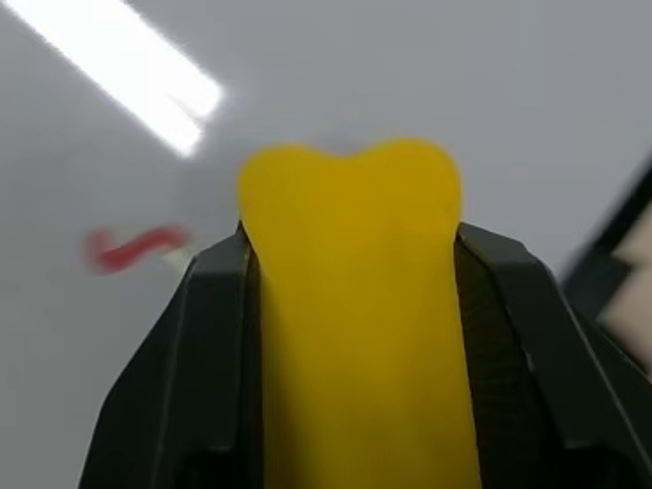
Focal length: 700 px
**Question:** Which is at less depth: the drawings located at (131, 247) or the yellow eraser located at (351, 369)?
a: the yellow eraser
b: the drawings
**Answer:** a: the yellow eraser

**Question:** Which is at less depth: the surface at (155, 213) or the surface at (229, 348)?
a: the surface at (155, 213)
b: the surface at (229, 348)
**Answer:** b: the surface at (229, 348)

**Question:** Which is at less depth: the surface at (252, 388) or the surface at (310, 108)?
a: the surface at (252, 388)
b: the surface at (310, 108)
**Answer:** a: the surface at (252, 388)

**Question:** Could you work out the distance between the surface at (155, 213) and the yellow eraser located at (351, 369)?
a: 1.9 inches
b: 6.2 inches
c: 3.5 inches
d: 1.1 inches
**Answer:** a: 1.9 inches

